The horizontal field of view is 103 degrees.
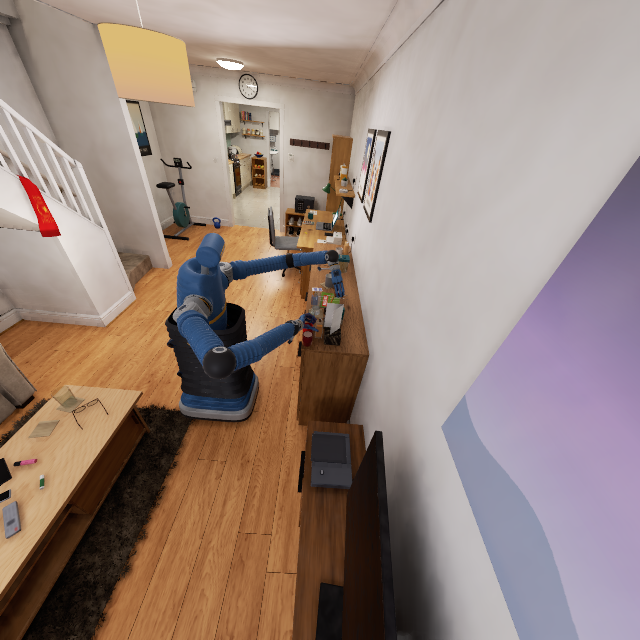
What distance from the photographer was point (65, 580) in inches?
49.88

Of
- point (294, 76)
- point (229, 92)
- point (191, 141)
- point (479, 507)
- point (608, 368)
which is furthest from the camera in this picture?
point (191, 141)

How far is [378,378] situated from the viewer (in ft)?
4.296

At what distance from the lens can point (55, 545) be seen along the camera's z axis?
4.294 ft

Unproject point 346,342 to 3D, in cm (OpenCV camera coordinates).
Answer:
(16.7, 14.1, 159.9)

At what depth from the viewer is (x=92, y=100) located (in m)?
2.608

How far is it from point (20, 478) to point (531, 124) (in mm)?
2313

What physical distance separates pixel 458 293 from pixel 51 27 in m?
4.139

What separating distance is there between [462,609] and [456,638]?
0.075 meters

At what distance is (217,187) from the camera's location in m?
4.939

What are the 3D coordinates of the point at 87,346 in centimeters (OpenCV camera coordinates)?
(-224.6, 25.6, 245.9)

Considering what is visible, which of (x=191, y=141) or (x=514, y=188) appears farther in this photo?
(x=191, y=141)

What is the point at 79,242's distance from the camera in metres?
2.312

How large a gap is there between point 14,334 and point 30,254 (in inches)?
35.15

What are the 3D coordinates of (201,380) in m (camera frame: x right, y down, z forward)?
(-0.818, 0.418, 1.757)

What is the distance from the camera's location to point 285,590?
4.321ft

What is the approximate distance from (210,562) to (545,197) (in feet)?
6.660

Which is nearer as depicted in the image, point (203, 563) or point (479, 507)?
point (479, 507)

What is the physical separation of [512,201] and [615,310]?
1.016 ft

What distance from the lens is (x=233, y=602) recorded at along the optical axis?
1.268 m

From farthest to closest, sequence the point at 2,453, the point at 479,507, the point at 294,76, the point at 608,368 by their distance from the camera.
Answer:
1. the point at 294,76
2. the point at 2,453
3. the point at 479,507
4. the point at 608,368

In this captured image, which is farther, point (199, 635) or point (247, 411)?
point (247, 411)

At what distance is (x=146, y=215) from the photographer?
3.297 m
